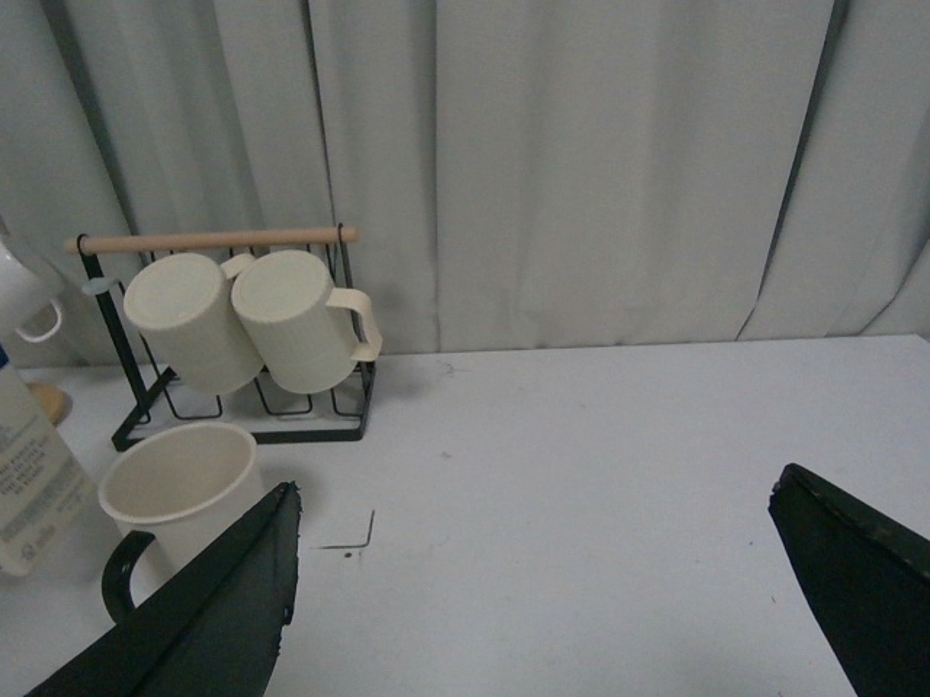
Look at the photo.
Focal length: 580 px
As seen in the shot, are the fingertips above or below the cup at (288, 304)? Below
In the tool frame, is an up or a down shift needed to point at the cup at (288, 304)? Down
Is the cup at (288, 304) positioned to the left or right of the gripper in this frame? Left!
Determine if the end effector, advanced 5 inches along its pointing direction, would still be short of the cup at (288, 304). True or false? true
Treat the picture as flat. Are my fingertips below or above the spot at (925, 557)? Above
